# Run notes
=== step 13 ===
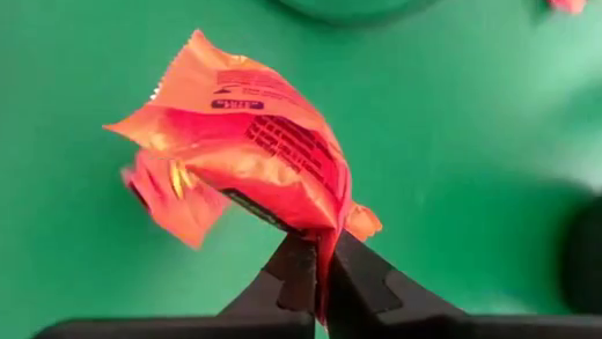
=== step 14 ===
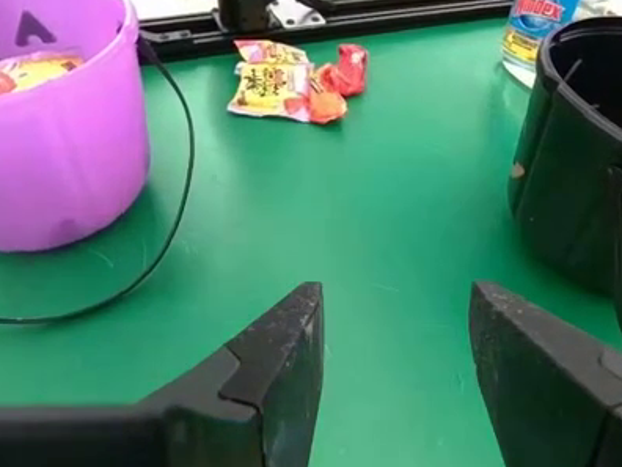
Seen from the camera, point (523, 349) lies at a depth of 0.077 meters.
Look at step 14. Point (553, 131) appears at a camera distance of 0.293 meters.
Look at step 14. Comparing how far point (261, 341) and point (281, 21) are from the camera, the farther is point (281, 21).
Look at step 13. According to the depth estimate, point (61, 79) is 0.176 meters from the camera.
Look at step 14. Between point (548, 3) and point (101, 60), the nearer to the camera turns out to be point (101, 60).
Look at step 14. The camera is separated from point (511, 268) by 0.362 meters.
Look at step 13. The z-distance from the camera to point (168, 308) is 0.193 meters.
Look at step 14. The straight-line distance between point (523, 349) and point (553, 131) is 0.255 meters.
